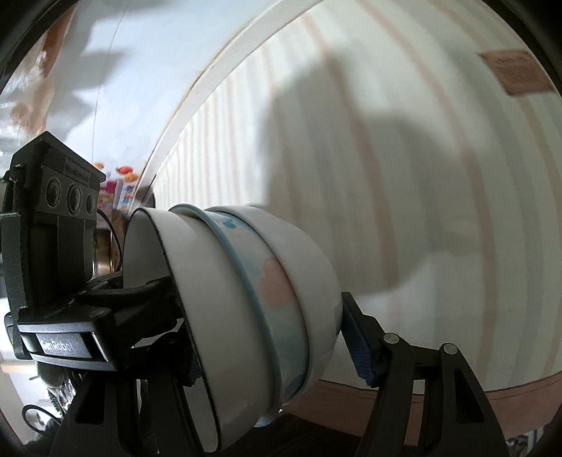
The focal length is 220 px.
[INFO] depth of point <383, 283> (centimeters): 13.9
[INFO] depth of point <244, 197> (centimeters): 24.5
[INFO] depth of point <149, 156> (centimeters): 49.6
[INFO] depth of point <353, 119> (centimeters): 14.7
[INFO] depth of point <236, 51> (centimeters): 23.8
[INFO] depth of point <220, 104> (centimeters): 29.1
